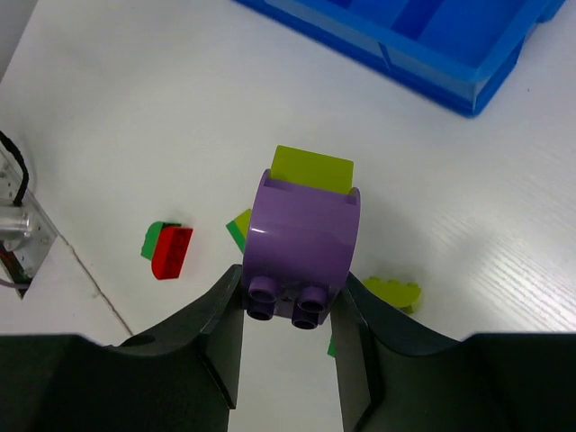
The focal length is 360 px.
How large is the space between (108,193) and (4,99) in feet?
1.146

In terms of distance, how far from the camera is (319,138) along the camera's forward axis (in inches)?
14.10

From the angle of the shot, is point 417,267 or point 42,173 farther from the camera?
point 42,173

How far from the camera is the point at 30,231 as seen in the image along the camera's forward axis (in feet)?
1.776

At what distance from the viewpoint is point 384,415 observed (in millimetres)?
65

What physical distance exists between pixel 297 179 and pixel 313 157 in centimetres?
1.3

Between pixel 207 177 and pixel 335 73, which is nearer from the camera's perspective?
pixel 335 73

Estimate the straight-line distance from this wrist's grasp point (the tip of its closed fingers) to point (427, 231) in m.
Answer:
0.198

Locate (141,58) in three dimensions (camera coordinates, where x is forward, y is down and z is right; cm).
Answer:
(48.0, -22.2, -20.9)

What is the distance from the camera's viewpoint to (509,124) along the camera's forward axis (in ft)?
0.938

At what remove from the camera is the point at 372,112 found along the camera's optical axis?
33.6cm

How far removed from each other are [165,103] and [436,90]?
330mm

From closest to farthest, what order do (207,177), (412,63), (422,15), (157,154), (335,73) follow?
(412,63) < (422,15) < (335,73) < (207,177) < (157,154)

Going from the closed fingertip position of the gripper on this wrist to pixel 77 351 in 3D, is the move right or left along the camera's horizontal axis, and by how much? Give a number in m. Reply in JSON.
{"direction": "left", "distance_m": 0.019}

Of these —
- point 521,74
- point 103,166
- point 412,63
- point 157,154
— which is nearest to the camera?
point 412,63

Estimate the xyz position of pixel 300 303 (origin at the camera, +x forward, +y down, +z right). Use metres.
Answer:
(0.111, 0.026, 0.002)

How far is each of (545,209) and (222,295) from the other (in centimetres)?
27.4

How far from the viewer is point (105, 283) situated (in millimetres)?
477

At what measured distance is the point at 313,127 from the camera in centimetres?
36.1

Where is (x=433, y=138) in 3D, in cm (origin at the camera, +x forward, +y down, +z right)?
(31.1, -7.2, 12.2)

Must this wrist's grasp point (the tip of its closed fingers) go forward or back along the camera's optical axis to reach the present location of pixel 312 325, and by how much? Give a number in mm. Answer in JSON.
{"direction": "back", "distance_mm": 21}

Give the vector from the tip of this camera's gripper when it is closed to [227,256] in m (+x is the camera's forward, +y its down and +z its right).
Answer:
(0.247, 0.018, -0.072)

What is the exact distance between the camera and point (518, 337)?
3.4 cm

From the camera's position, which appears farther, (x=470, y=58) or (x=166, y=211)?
(x=166, y=211)

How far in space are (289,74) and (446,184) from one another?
0.656 feet

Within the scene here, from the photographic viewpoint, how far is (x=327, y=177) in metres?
0.132

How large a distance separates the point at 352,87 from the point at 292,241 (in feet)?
0.936
